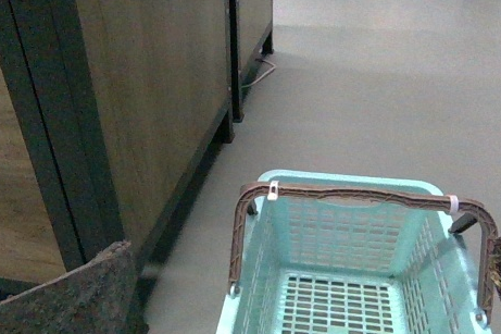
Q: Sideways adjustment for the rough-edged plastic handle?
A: right 0.154 meters
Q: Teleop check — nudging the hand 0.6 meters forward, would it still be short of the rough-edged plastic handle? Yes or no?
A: no
